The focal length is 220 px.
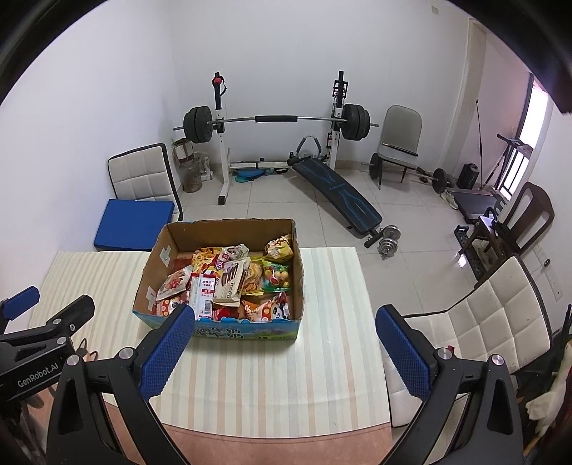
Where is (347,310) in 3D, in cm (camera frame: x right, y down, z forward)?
(14.5, 15.4, 47.8)

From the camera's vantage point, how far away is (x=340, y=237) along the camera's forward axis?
63.52 inches

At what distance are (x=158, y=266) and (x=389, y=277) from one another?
1.370 meters

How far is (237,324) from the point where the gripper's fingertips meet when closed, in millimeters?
259

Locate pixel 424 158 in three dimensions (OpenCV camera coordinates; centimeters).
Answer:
(169.0, -101.1, 211.7)

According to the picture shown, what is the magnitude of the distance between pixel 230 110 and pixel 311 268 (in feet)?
6.032

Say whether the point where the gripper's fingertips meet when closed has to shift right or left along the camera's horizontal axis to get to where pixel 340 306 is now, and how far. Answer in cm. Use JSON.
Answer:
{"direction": "right", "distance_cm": 12.8}

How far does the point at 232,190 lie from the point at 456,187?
2815 millimetres

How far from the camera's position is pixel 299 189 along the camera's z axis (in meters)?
2.018

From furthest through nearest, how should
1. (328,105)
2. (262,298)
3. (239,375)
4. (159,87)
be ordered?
(328,105) > (159,87) > (262,298) > (239,375)

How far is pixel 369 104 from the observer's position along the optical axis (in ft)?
5.578

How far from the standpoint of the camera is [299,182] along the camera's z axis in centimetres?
209.8

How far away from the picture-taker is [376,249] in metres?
1.533

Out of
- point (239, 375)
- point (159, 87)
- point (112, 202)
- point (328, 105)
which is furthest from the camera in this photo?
point (328, 105)

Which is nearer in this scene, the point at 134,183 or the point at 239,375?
the point at 239,375

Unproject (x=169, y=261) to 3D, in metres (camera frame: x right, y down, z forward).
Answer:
(-0.299, 0.048, 0.520)

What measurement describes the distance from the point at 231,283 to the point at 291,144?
1.892 m

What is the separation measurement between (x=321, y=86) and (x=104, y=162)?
70.58 inches

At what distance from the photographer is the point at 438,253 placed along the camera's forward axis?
1.517m

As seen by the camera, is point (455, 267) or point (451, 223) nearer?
point (455, 267)

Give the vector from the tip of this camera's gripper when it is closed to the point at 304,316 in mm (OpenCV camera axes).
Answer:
(44, 126, 341)

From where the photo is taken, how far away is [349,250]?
59.2 cm

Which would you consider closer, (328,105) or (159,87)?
(159,87)

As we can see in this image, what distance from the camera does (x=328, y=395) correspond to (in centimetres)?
35.5

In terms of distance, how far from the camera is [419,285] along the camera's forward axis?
4.342 ft

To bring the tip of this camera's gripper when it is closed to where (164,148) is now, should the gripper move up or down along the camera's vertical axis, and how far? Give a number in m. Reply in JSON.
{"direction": "up", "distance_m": 0.524}

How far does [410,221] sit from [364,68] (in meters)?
1.475
